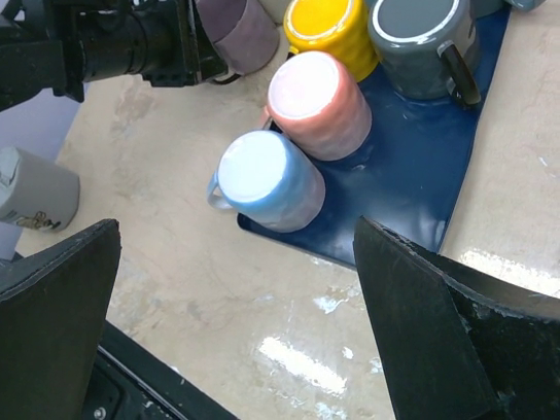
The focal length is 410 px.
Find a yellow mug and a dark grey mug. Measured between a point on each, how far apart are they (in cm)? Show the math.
Yellow mug: pixel (325, 19), depth ≈ 39.6 cm
Dark grey mug: pixel (421, 23), depth ≈ 33.8 cm
Gap in the image plane ≈ 7.3 cm
Depth gap = 39.6 − 33.8 = 5.8 cm
Straight-line distance = √(gap in the image plane² + depth gap²) = √(7.3² + 5.8²) = 9.3 cm
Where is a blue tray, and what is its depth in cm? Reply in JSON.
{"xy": [403, 178], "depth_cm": 39.3}
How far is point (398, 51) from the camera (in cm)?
34.8
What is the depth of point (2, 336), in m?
0.08
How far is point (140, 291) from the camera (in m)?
0.52
